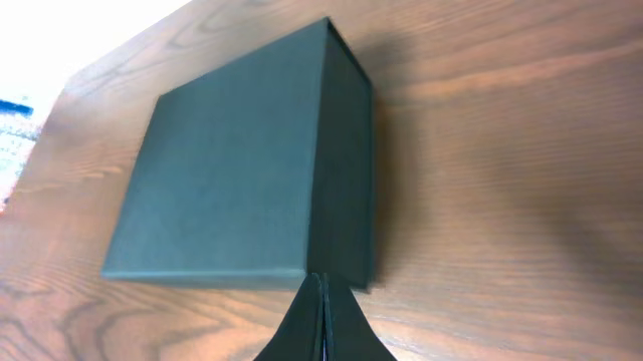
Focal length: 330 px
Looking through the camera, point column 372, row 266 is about 231 mm away.
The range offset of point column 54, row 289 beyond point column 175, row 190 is 236 mm.
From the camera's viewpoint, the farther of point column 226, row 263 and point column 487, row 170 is point column 487, row 170.
